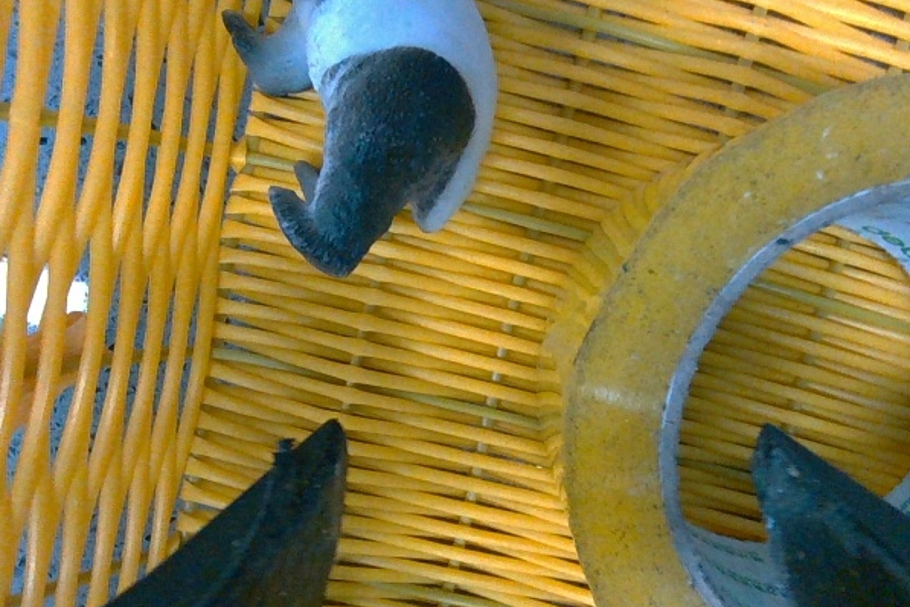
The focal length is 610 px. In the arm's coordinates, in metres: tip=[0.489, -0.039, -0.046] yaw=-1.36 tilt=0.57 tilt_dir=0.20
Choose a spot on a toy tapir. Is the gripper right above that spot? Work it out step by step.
Toy tapir: at (383, 96)
Spot straight below the gripper: (548, 444)
Offset right in the image ≈ -0.027 m
Offset up in the image ≈ 0.054 m
Image right, in the arm's axes = (cos(yaw), sin(yaw)) = (cos(-1.36), sin(-1.36)) = (0.209, -0.978)
Image up, in the arm's axes = (-sin(yaw), cos(yaw)) = (0.978, 0.209)
Move = offset right × image right + offset up × image up = -0.027 × (0.209, -0.978) + 0.054 × (0.978, 0.209) = (0.047, 0.038) m
Target = tip + move = (0.489, -0.039) + (0.047, 0.038) = (0.536, -0.001) m
Length of the move = √(0.047² + 0.038²) = 0.060 m
Lined up (within 0.02 m)? 0.060 ≥ 0.02, so no
